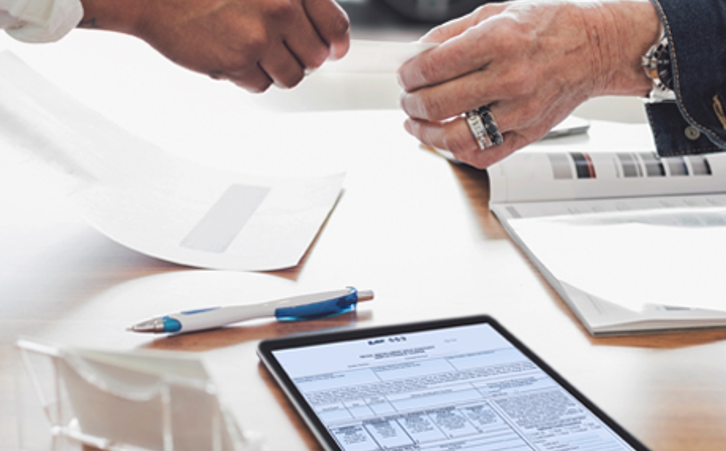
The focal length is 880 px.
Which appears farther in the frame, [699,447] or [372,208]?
[372,208]

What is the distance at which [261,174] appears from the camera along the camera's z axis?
109cm

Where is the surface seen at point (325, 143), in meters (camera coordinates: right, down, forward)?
(-0.06, -0.12, 1.28)

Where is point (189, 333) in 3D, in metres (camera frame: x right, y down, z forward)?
(-0.14, 0.08, 0.69)

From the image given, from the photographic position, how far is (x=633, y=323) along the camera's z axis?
0.70 m

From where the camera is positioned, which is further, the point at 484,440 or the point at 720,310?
the point at 720,310

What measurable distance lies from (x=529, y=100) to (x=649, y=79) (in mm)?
148

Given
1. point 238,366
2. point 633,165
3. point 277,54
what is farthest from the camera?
point 633,165

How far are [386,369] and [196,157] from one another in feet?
2.10

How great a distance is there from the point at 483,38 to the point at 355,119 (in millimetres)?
548

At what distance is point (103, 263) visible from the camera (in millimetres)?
851

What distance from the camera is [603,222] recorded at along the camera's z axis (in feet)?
3.07

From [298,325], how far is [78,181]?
1.15ft

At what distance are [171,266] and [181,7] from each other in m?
0.24

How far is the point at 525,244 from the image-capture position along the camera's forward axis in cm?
86

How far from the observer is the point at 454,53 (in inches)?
34.6

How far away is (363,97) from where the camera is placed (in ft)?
6.06

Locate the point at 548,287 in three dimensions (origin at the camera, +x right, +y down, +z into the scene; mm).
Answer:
(162, 54, 781)

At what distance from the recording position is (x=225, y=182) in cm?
104

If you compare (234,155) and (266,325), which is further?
(234,155)

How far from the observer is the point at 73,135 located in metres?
0.99

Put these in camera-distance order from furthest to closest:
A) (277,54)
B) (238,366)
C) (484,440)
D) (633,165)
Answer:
(633,165), (277,54), (238,366), (484,440)

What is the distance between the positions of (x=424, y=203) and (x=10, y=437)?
57 centimetres
